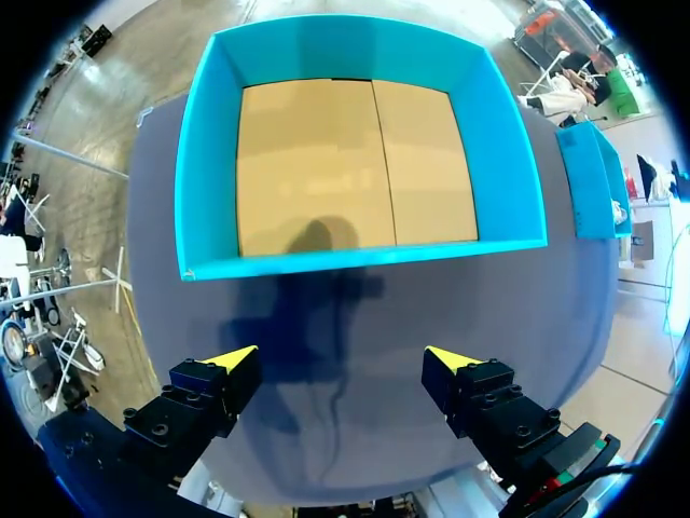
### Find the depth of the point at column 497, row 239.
0.273 m

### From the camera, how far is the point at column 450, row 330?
0.327 m

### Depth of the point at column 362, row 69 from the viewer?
0.257 m

